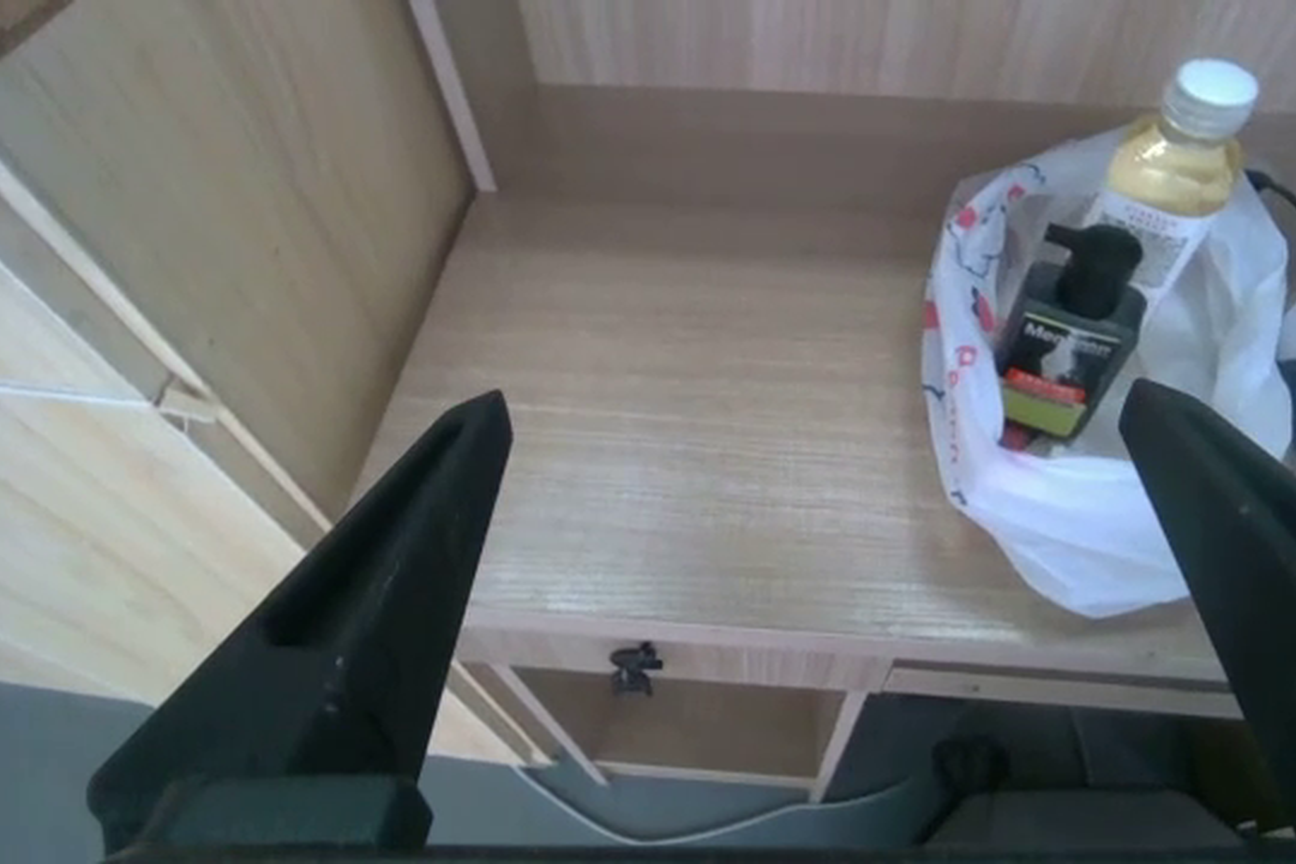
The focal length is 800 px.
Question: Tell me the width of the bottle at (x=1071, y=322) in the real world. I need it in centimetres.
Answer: 6.3 centimetres

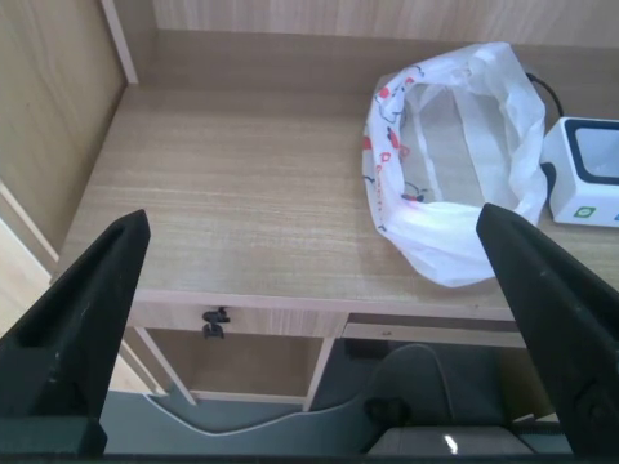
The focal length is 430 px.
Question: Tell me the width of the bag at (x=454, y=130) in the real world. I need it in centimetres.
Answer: 20.6 centimetres

